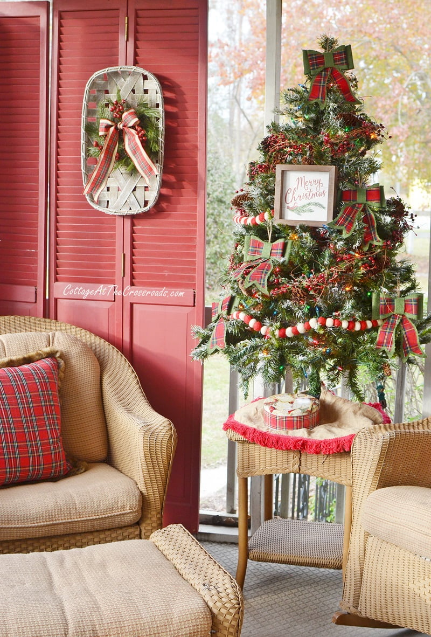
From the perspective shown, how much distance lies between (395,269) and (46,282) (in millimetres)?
1502

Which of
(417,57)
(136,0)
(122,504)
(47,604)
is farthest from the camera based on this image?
(417,57)

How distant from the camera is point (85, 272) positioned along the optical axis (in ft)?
8.74

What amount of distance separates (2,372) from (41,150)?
1026mm

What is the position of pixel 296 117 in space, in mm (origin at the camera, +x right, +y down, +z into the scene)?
(274, -686, 2113)

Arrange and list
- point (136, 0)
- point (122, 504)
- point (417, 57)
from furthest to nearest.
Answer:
point (417, 57) > point (136, 0) > point (122, 504)

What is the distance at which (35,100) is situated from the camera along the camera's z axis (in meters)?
2.64

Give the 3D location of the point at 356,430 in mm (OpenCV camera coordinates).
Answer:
(464, 368, 2041)

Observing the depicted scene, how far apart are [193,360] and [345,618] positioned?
1.08m

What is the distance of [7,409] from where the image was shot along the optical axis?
2.08 m

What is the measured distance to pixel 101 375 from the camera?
8.07 feet

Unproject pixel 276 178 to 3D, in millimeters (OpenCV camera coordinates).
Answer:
(205, -472, 2096)

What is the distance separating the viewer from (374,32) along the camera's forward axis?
5105 millimetres

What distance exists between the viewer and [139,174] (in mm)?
2543

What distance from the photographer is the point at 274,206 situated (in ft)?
6.93

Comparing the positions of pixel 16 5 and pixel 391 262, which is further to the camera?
pixel 16 5

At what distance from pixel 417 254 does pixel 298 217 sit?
11.7ft

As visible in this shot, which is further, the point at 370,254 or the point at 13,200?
the point at 13,200

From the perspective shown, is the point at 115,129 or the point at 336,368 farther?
the point at 115,129

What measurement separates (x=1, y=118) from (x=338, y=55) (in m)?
1.46

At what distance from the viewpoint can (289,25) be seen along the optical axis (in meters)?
5.37

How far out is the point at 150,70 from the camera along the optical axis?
2.51 metres

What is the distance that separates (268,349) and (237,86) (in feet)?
13.9
